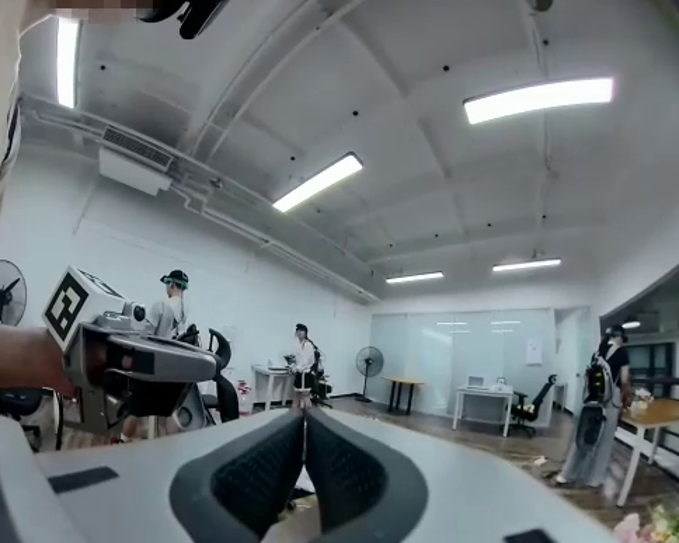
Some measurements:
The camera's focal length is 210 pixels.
<question>Looking at this photo, is the spot at (181,237) or the spot at (150,263) farther from where the picture was taken? Use a full sentence.</question>
<answer>Comparing the spot at (150,263) and the spot at (181,237), the more distant object is the spot at (181,237).</answer>
<question>Camera distance of the spot at (253,205)? Use a full sentence.</question>
<answer>Measured from the camera, the spot at (253,205) is 3.3 m away.</answer>
<question>Camera distance of the spot at (392,414)? Use a full sentence.</question>
<answer>The distance between the lens and the spot at (392,414) is 3.8 m.</answer>
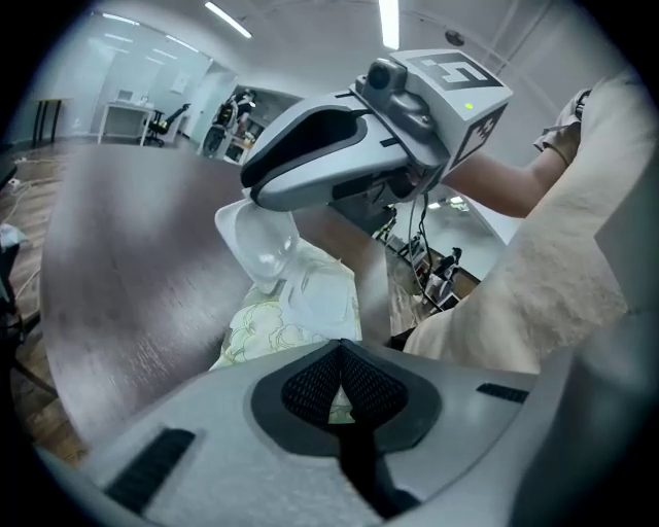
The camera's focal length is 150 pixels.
<question>Looking at this photo, is the spot at (413,362) or the spot at (211,265) farther from where the picture was taken? Use a full sentence.</question>
<answer>Comparing the spot at (211,265) and the spot at (413,362), the more distant object is the spot at (211,265).</answer>
<question>Camera distance of the spot at (292,133)? Use a full sentence.</question>
<answer>Measured from the camera, the spot at (292,133) is 0.1 m away.</answer>
<question>Camera distance of the spot at (213,187)? Use a full sentence.</question>
<answer>The distance between the lens and the spot at (213,187) is 0.3 m.</answer>
